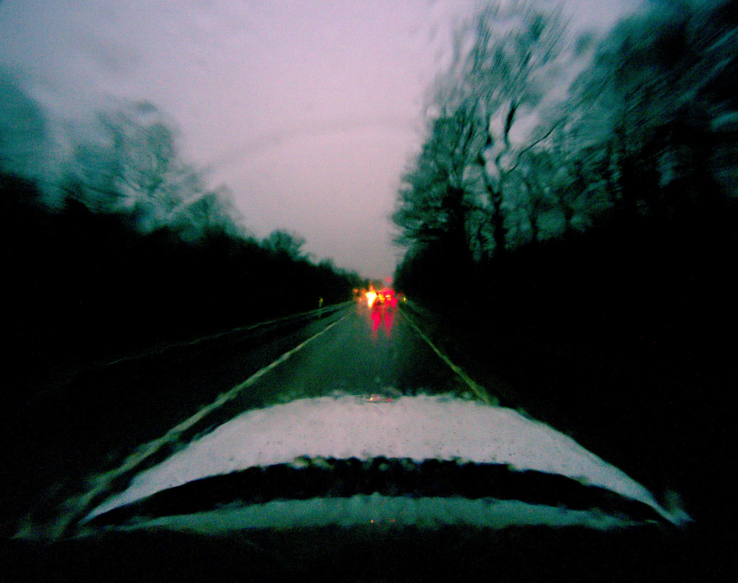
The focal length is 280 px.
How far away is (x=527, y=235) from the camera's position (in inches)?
675

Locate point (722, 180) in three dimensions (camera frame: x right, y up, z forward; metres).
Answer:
(7.55, 2.35, 5.98)

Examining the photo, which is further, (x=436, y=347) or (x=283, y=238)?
(x=283, y=238)

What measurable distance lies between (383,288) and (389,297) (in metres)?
0.96

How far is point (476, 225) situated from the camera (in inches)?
815

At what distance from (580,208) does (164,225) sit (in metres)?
22.1

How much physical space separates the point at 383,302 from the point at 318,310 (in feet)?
28.8

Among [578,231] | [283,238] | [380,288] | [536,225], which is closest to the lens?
[578,231]

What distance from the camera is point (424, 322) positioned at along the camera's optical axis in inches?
525

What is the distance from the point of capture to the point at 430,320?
48.1 feet

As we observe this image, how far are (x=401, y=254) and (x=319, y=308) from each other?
1142 cm

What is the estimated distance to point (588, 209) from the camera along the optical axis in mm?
11375

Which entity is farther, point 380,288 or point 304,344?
point 380,288

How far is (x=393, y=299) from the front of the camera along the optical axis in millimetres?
24786

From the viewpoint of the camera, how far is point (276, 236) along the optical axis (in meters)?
39.8

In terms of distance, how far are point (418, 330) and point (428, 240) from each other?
2282cm

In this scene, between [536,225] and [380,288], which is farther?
[380,288]

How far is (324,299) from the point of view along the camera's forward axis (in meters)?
30.4

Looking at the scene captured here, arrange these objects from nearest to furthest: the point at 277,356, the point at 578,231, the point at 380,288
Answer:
the point at 277,356, the point at 578,231, the point at 380,288

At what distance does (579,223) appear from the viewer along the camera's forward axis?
12.5 metres

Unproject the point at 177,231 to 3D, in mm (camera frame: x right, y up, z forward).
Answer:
(-13185, 3835, 18520)

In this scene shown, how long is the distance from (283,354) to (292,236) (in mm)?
34839

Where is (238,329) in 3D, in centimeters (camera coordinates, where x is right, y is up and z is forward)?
(-578, -167, 1179)
